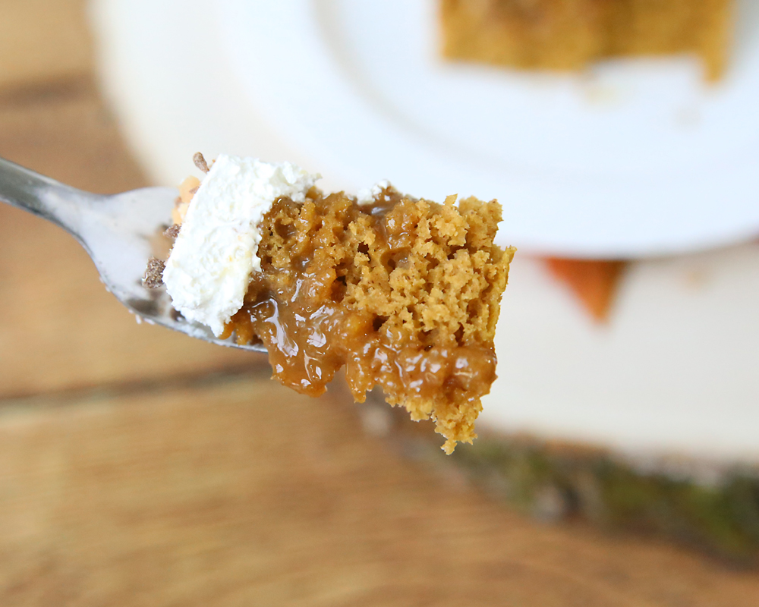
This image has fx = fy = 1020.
How far does the whipped cream dollop lie from the point of view of this shot?
a: 16.0 cm
b: 8.3 cm
c: 30.6 cm
a: 16.0 cm
Okay, and how long is the whipped cream dollop?
a: 2.7 cm
b: 1.3 cm
c: 0.6 cm
a: 2.7 cm
